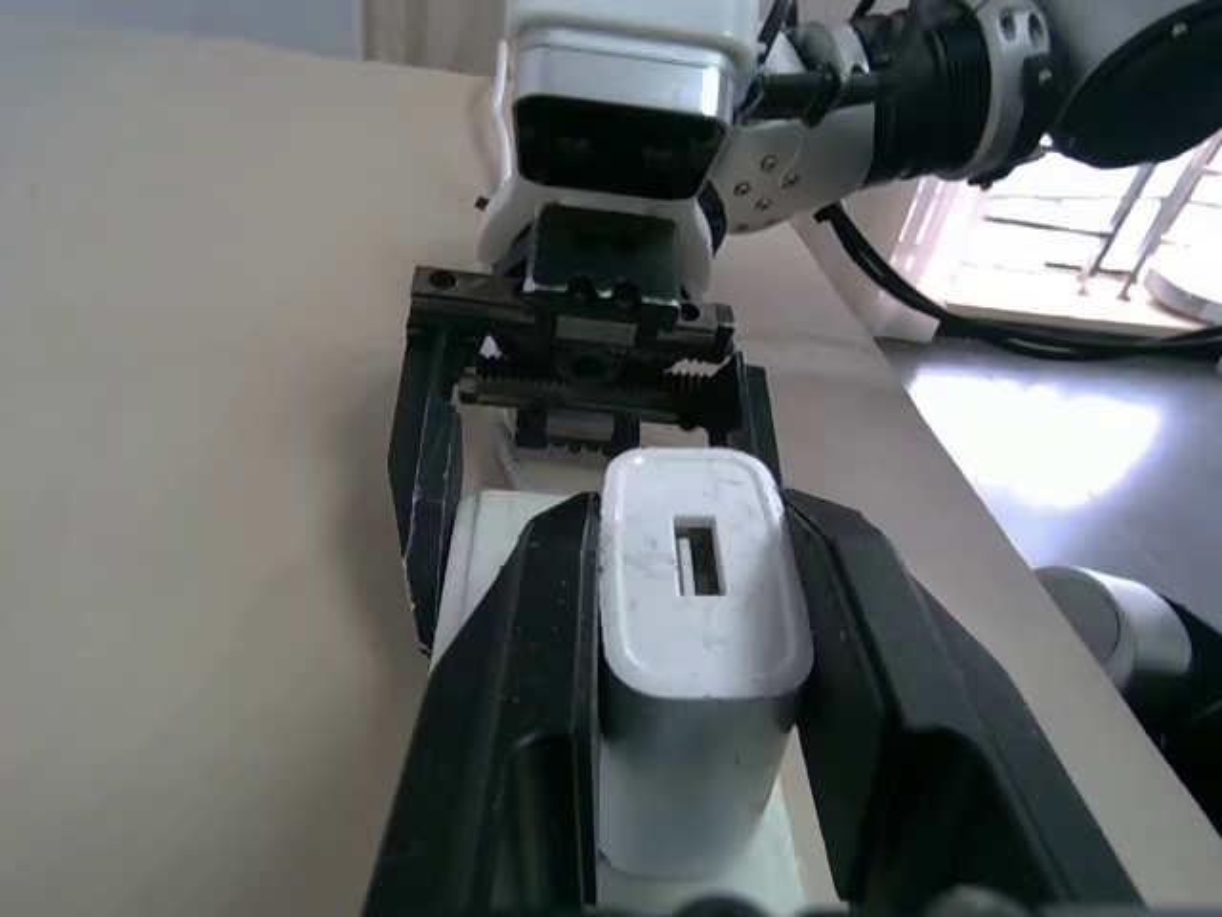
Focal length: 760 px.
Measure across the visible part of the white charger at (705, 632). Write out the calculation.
Actual span ≈ 5.6 cm
Edge pixels: (705, 449), (705, 875)
Span in pixels = 875 - 449 = 426 px
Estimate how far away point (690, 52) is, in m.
0.128
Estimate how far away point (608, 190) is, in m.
0.164
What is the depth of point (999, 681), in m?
0.065
